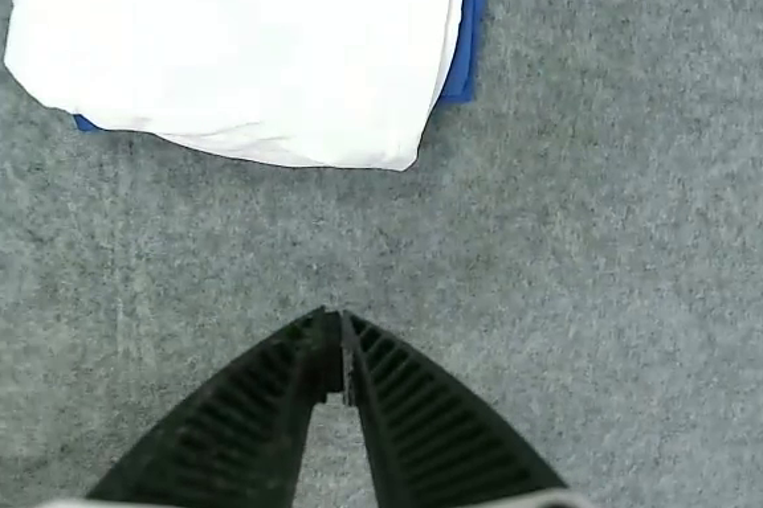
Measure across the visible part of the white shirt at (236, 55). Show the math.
Physical size ≈ 18.3 cm
Opposite edges: (4, 55), (474, 55)
Size in pixels = 474 - 4 = 470 px
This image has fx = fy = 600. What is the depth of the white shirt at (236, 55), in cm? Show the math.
Depth = focal length × physical size / size in pixels = 600 × 18.3 / 470 = 23.4 cm
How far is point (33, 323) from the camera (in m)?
0.252
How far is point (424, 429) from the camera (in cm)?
9.8
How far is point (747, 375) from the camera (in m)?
0.371
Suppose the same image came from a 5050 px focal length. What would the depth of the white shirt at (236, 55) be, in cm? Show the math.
Depth = focal length × physical size / size in pixels = 5050 × 18.3 / 470 = 196.6 cm
